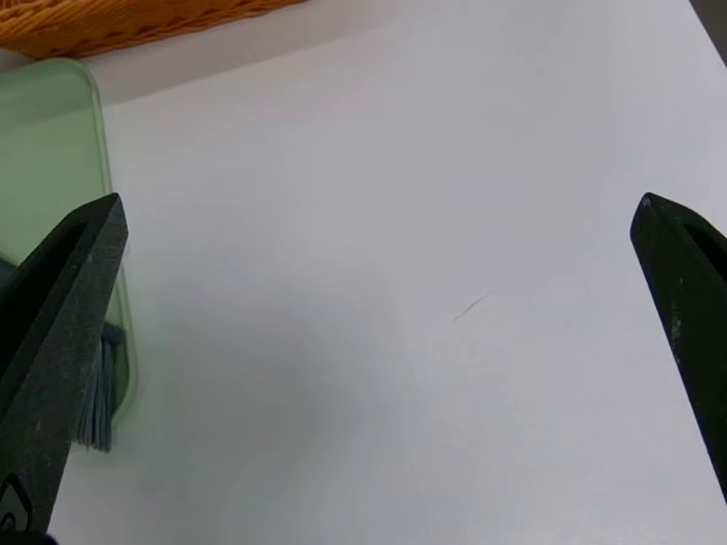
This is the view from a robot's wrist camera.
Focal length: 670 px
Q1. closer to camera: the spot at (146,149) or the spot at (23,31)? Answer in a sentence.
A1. The spot at (23,31) is nearer.

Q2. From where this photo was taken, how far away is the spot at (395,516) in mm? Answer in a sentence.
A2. Its depth is about 363 millimetres.

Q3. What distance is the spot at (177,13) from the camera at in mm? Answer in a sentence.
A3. The camera is 444 millimetres from the spot at (177,13).

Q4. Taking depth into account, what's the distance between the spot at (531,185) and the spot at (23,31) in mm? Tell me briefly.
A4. About 321 millimetres.

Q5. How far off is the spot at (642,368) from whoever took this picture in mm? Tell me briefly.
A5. Maybe 380 millimetres.

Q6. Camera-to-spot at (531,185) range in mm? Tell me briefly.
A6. Depth: 418 millimetres.

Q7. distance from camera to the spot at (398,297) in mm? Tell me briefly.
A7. Roughly 400 millimetres from the viewpoint.

